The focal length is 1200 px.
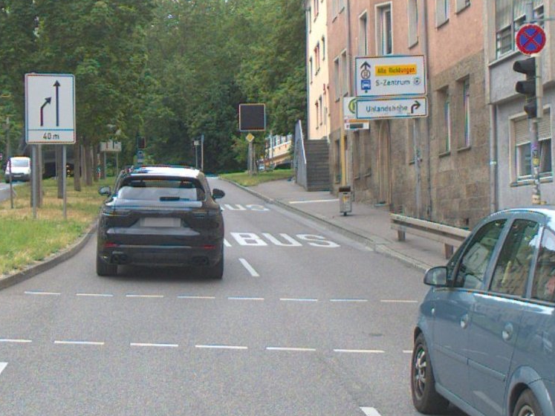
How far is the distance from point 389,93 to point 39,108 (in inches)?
345

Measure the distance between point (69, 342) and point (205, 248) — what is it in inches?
216

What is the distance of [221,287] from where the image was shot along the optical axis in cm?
1731

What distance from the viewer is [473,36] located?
2700cm

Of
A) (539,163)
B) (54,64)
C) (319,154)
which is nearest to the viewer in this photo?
(539,163)

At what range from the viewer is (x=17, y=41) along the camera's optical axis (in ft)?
103

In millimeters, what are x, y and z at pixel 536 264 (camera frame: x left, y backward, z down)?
(-1509, -7156, 316)

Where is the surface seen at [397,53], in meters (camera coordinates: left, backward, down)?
(-3.44, -34.84, -4.21)

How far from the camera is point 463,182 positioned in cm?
2795

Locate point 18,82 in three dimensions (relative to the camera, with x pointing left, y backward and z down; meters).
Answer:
(7.33, -33.52, -3.40)

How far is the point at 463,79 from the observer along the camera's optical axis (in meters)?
28.2

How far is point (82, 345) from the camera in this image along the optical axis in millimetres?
11729

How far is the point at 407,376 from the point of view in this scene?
35.5 ft

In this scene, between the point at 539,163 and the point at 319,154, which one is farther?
the point at 319,154

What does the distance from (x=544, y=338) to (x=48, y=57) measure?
25972mm

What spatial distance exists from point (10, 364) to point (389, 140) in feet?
91.3

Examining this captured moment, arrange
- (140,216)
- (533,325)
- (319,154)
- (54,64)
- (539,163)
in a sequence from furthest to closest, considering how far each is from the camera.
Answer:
(319,154) → (54,64) → (539,163) → (140,216) → (533,325)

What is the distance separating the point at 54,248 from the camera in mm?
20647

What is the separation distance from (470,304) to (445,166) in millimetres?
21566

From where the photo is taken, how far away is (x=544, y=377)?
6.61 meters

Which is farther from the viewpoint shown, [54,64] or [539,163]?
[54,64]

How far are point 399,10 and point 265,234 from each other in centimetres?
939
